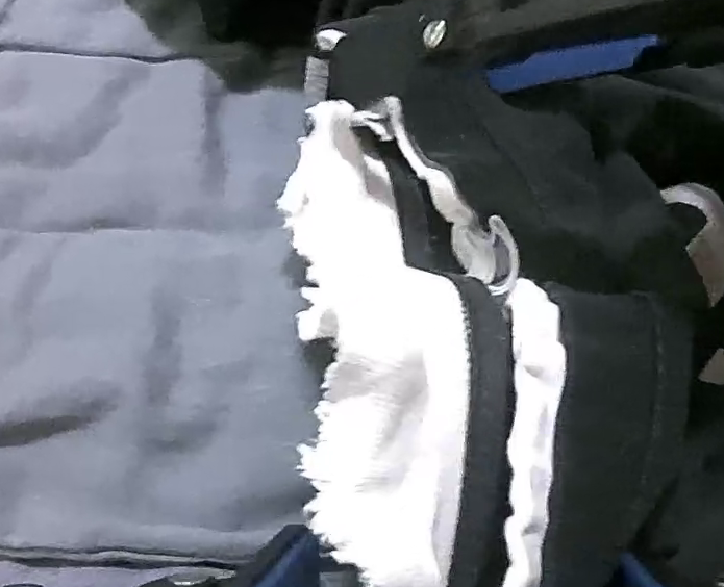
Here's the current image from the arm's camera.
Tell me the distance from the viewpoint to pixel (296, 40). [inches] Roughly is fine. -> Around 11 inches.
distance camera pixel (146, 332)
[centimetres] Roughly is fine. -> Roughly 19 centimetres from the viewpoint.
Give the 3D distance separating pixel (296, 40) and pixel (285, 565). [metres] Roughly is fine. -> approx 0.20 metres
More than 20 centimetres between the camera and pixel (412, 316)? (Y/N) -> N
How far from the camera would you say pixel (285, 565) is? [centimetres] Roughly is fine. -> Depth: 12 centimetres.
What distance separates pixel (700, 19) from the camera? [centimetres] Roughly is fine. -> Its depth is about 11 centimetres.
